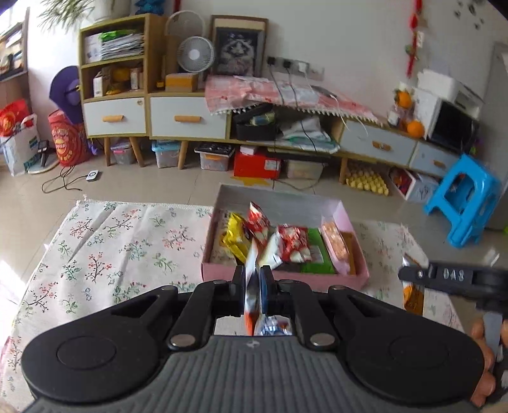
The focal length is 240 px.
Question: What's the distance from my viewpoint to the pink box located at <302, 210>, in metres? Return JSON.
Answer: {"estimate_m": 0.482}

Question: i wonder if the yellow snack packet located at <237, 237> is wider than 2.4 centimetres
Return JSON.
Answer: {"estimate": true}

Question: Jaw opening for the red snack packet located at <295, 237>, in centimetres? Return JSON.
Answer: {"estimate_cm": 3.8}

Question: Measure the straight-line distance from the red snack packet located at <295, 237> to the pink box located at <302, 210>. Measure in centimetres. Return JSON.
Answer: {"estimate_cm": 15.8}

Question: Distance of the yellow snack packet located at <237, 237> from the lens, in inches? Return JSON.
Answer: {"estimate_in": 13.4}

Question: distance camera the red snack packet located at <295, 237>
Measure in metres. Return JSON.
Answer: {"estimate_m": 0.336}

